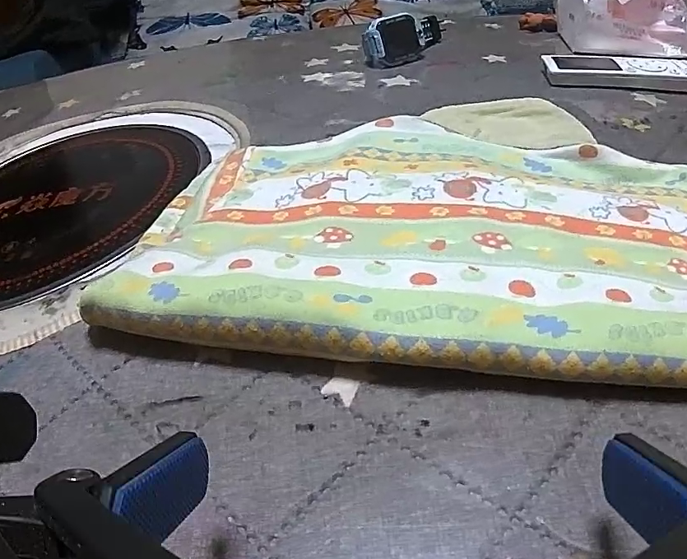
closer one (the white remote seen at column 632, row 71, the blue watch seen at column 401, row 39) = white remote
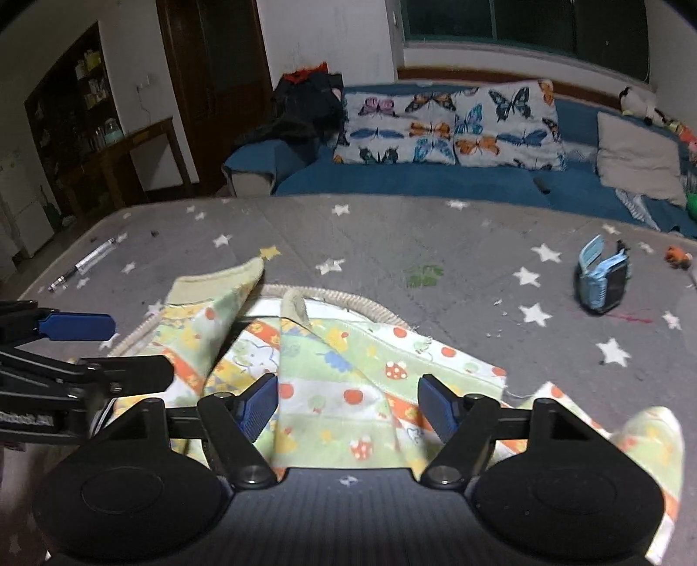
closer one (the spot at pixel column 237, row 409, the star-print worktop seen at column 391, row 244) = spot at pixel column 237, row 409
